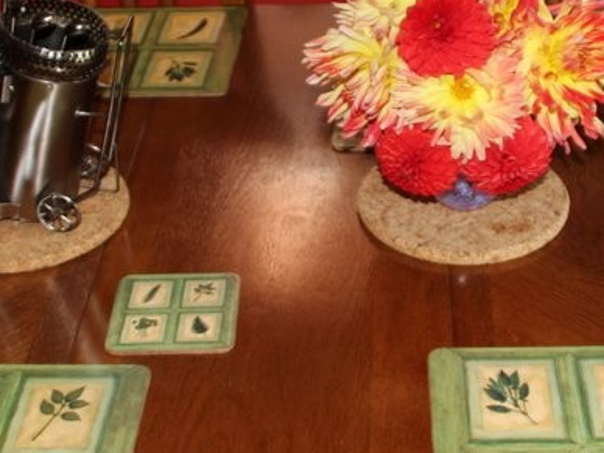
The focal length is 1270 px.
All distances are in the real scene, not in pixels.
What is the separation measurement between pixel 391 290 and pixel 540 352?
0.15 metres

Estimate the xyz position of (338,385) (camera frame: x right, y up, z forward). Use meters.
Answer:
(0.03, -0.13, 1.02)

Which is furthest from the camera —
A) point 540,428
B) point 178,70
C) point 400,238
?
point 178,70

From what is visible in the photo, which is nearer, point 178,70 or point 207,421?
point 207,421

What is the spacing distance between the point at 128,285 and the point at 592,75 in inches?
17.6

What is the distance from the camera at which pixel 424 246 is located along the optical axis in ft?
3.77

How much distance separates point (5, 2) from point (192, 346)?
1.21ft

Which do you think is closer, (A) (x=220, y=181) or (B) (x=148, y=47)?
(A) (x=220, y=181)

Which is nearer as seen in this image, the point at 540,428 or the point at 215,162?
the point at 540,428

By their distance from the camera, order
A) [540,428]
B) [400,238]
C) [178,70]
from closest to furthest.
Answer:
[540,428]
[400,238]
[178,70]

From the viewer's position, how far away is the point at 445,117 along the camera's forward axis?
105cm

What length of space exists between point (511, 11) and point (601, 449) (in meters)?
0.37

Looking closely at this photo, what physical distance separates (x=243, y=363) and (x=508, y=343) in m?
0.22

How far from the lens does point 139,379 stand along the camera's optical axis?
1.05 metres

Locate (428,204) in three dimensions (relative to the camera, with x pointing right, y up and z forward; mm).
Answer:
(120, 21, 1199)

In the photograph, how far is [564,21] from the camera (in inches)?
41.5

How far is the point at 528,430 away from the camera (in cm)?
97

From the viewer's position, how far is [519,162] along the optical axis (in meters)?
1.09

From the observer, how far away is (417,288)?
3.67 feet

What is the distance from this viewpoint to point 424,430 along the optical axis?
97cm

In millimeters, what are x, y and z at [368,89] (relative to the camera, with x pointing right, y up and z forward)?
(56, 116, 1073)

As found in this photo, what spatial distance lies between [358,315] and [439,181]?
0.44 ft

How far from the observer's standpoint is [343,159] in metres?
1.30
